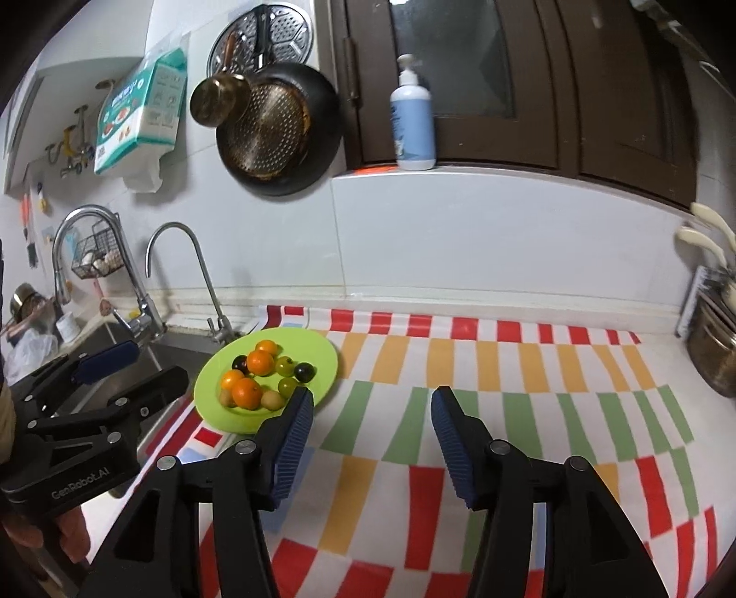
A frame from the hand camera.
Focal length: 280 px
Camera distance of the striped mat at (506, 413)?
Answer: 301 mm
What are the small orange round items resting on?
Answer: A green plate.
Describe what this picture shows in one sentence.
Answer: A black two-jawed gripper is held over a kitchen counter covered with a colourful patterned cloth, with a green plate of small round fruit-like items near a sink and pans hanging on the wall.
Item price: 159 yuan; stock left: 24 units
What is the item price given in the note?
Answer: The item price is 159 yuan.
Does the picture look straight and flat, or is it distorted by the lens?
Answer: Distorted, with a wide fisheye look.
